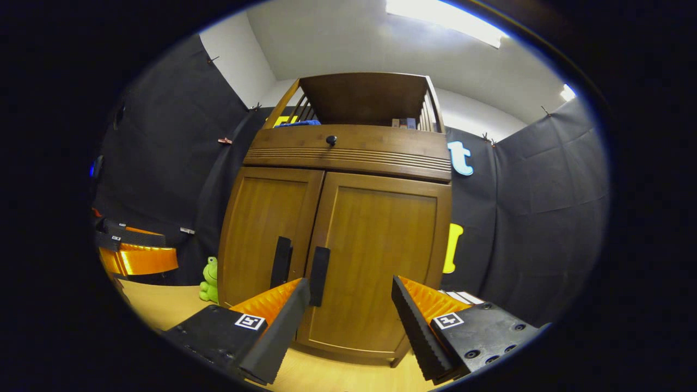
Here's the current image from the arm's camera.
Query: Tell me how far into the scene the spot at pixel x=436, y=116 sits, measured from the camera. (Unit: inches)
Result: 17.2in
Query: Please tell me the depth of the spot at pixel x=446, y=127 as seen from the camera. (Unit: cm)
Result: 104.9cm
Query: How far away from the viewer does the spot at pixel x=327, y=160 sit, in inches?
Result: 15.8in
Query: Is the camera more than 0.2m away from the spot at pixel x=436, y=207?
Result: Yes
